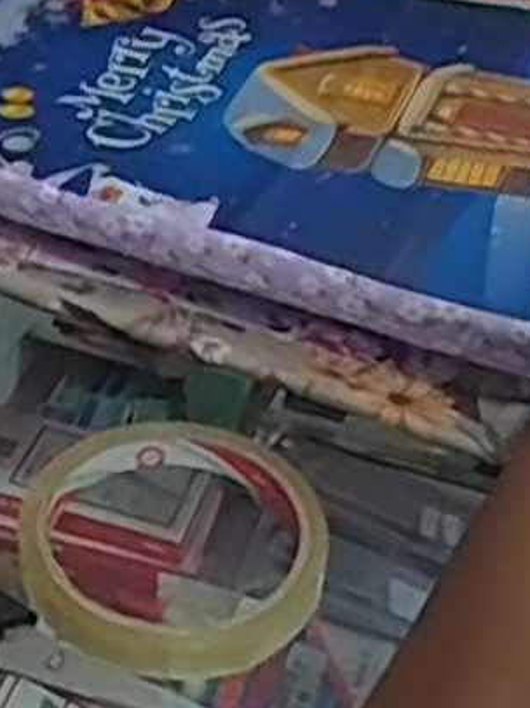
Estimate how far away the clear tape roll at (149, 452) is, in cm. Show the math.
Opposite edges: (18, 551), (329, 551)
Actual span ≈ 9.3 cm
Apparent span = 329 - 18 = 311 px
Focal length ≈ 1220 px
Distance = focal length · actual span / apparent span = 1220 · 9.3 / 311 = 36.5 cm
